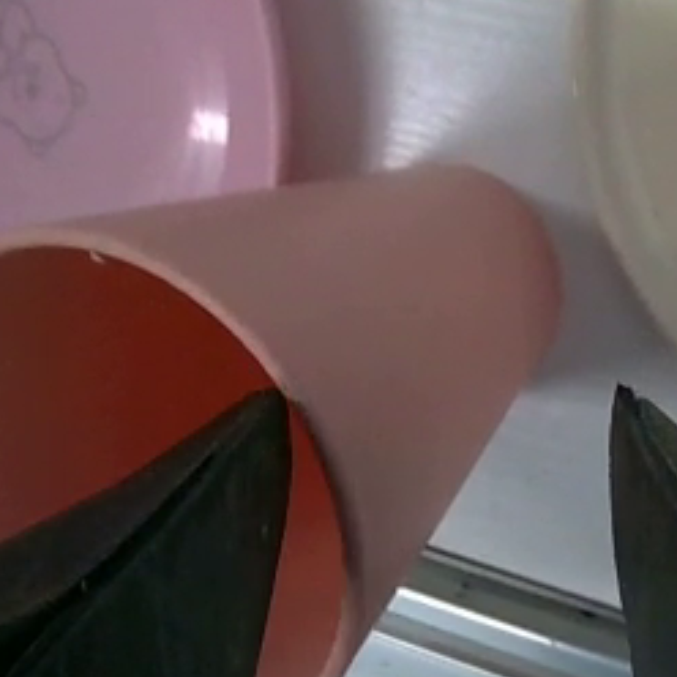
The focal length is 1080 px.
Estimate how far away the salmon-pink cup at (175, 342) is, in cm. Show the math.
True size ≈ 8.1 cm
Opposite edges: (7, 238), (446, 510)
Size in the image = √((446 − 7)² + (510 − 238)²) = 516 px
Depth = focal length × true size ÷ size in the image = 1080 × 8.1 ÷ 516 = 17.0 cm
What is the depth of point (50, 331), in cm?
18.5
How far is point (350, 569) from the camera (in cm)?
14.9
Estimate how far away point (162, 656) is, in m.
0.092
